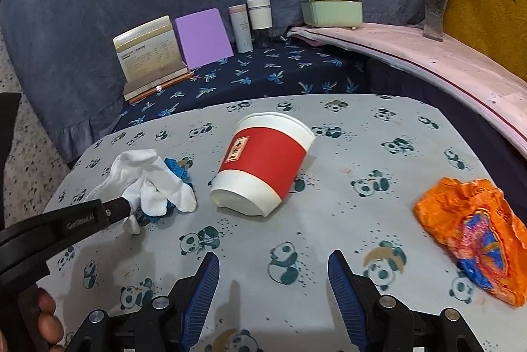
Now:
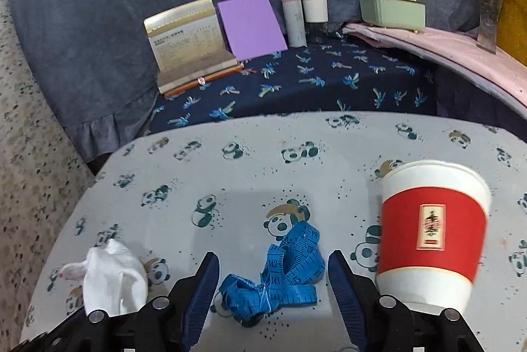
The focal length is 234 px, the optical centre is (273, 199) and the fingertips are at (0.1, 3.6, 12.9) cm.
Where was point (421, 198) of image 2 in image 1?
[238, 136]
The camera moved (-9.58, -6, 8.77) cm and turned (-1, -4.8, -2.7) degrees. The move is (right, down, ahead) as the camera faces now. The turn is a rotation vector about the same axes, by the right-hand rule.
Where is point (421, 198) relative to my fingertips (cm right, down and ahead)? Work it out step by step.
In image 1: (238, 136)
Lens distortion: too large to triangulate
Estimated depth: about 11.4 cm
Right of the camera: about 8.4 cm
Down from the camera: about -0.1 cm
From the fingertips = (right, down, depth) - fingertips = (8.4, -0.1, 11.4) - (0.1, 3.6, 12.9) = (8.3, -3.7, -1.5) cm
Between the fingers? no
